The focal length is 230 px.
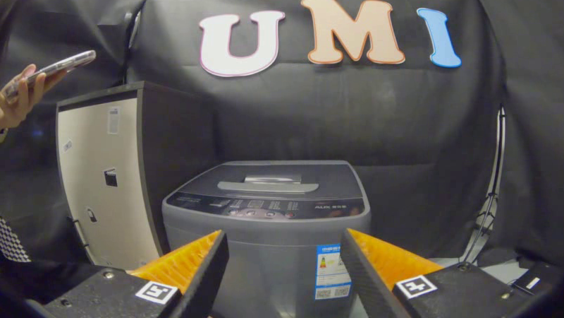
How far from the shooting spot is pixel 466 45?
59.0cm

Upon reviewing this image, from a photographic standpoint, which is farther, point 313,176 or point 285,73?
point 285,73

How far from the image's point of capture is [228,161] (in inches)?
28.78

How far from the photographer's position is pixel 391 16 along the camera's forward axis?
0.594 metres

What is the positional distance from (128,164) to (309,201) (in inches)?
13.09

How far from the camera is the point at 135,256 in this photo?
391mm

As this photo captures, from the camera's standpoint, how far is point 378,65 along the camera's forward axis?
63.9 cm

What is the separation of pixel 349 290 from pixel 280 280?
14.1 cm

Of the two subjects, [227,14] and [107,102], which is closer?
[107,102]

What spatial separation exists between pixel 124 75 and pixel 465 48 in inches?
51.64

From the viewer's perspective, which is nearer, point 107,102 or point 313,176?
point 107,102

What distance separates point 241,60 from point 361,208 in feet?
1.968

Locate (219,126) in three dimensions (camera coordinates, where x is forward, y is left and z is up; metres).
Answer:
(0.701, 0.197, 0.113)

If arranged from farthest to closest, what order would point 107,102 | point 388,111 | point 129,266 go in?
point 388,111 > point 129,266 > point 107,102

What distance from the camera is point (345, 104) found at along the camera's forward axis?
0.663 m

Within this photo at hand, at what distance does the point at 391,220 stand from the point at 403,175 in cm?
19.2

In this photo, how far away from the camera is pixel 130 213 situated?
0.367 metres

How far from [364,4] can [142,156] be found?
2.737ft

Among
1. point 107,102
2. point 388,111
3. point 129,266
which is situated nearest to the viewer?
point 107,102

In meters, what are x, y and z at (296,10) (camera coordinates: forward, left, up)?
(0.633, -0.047, 0.577)

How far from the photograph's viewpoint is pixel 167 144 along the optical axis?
1.395 feet

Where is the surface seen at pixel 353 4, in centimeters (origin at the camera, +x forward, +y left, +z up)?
(59.4, -24.6, 60.0)

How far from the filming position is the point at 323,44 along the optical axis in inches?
24.72
